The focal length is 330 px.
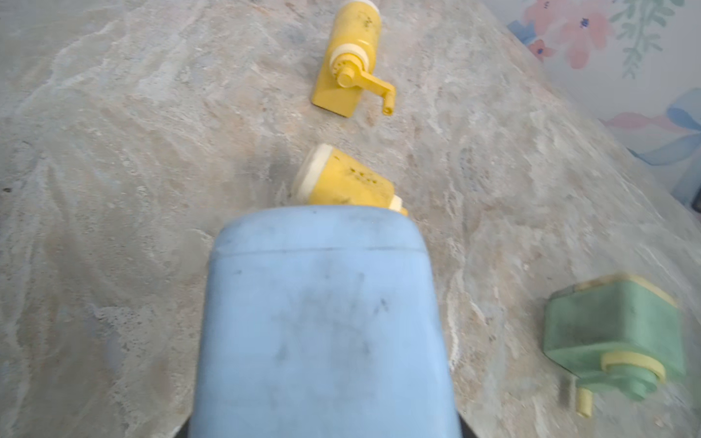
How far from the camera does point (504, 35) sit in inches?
22.33

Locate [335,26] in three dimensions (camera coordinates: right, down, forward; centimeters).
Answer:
(-1.6, -17.0, 30.6)

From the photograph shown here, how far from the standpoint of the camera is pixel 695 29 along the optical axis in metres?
0.472

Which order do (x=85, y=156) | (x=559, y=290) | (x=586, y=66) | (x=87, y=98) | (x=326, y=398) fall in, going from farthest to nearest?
(x=586, y=66) > (x=559, y=290) > (x=87, y=98) > (x=85, y=156) > (x=326, y=398)

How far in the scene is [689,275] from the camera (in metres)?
0.453

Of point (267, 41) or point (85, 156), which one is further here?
point (267, 41)

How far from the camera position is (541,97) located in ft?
1.701

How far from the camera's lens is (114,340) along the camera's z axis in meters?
0.200

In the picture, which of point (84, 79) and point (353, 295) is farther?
point (84, 79)

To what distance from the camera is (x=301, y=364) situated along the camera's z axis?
63 millimetres

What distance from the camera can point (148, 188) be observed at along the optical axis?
9.77 inches

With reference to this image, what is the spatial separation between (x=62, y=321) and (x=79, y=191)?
0.089m

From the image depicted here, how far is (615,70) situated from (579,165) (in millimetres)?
199

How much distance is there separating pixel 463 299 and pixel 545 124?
0.316m

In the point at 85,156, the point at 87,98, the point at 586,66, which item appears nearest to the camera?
the point at 85,156

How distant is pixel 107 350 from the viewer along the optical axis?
19.7 cm

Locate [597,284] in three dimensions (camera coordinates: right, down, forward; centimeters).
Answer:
(20.9, 5.2, 29.9)

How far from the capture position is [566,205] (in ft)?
1.403

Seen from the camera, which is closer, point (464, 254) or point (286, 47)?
point (464, 254)

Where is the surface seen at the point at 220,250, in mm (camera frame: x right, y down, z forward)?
(-31, 7, 75)

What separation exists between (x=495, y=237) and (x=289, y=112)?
0.249 meters

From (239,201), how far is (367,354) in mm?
232
